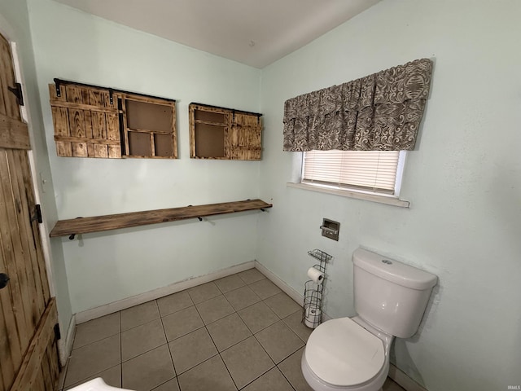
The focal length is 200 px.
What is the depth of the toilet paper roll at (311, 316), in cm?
182.7
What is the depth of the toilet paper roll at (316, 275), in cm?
170.9
